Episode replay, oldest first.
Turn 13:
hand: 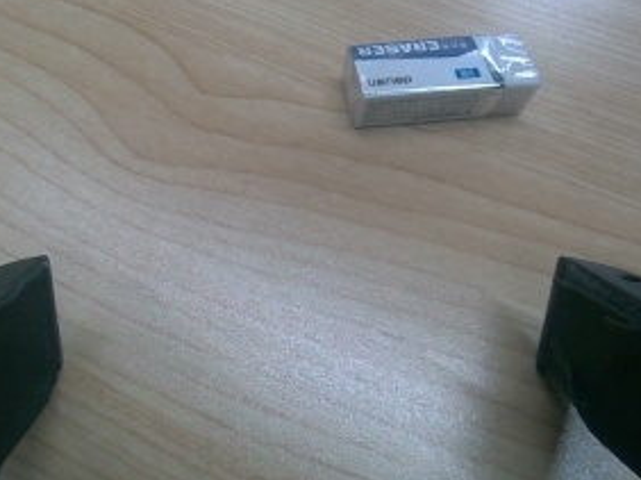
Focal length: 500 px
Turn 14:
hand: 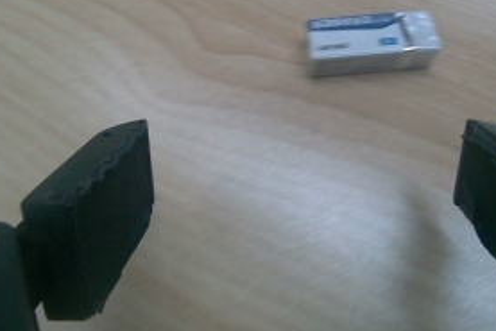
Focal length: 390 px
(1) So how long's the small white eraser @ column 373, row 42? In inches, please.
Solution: 1.7 in.
